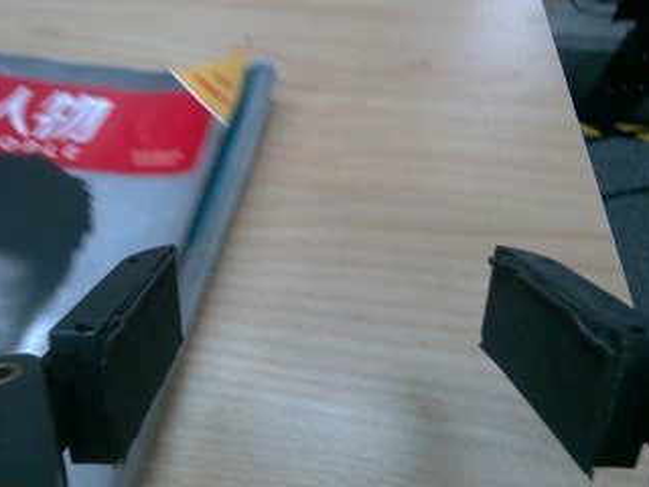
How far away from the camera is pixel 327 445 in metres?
0.116

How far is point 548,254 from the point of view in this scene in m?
0.154

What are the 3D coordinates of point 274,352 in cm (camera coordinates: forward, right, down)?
(13.0, -1.5, 3.2)

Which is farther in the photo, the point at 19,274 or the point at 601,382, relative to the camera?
the point at 19,274

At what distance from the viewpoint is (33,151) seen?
0.565ft

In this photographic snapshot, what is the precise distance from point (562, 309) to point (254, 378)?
0.083 m

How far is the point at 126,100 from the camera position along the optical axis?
19.1 centimetres

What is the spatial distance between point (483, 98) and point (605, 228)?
7.7 cm

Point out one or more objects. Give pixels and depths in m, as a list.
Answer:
- magazine (17, 193): 0.160 m

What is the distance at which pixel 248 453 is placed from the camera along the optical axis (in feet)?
0.374

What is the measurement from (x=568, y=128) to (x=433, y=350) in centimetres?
12.1

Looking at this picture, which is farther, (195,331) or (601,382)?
(195,331)

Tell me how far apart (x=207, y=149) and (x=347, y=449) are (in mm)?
123

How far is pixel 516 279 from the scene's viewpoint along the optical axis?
3.35 inches

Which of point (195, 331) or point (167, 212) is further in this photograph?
point (167, 212)

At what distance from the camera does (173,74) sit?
0.203 metres

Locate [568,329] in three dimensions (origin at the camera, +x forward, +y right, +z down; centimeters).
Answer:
(7.3, 3.9, 1.4)

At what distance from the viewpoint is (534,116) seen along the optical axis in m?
0.195
